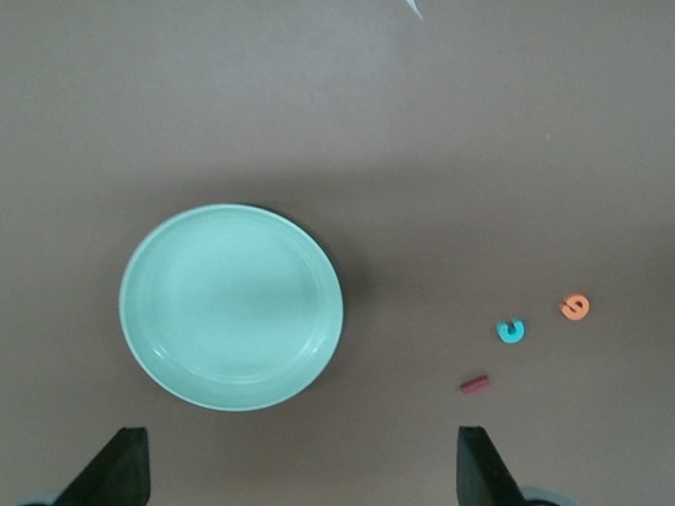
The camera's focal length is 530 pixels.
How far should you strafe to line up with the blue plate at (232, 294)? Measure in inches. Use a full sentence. In the left-right direction, the blue plate at (232, 294) is displaced from the claw by 3.4 in to the left.
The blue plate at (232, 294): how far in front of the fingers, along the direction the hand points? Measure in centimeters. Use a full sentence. The fingertips would come level with the blue plate at (232, 294) after a forward move of 32.2 cm.
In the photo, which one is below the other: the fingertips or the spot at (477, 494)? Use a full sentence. The spot at (477, 494) appears below the fingertips in the photo.
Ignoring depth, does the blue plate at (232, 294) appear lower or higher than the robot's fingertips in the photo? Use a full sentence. The blue plate at (232, 294) is higher in the photo.
